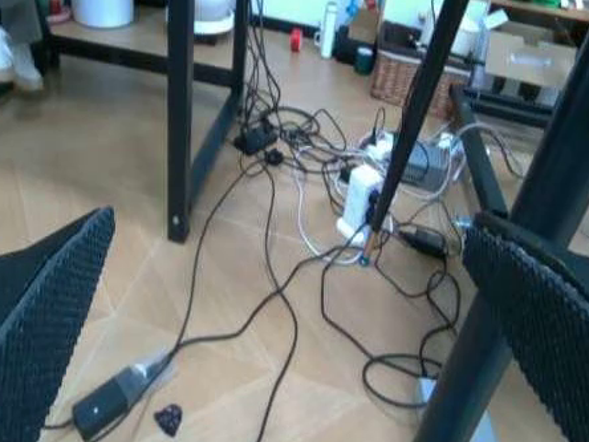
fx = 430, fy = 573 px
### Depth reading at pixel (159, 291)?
About 41.9 inches.

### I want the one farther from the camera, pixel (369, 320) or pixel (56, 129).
Pixel (56, 129).

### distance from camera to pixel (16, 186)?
About 49.4 inches.

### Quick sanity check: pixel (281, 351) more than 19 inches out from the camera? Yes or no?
Yes.

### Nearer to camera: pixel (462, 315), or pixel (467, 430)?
Pixel (467, 430).

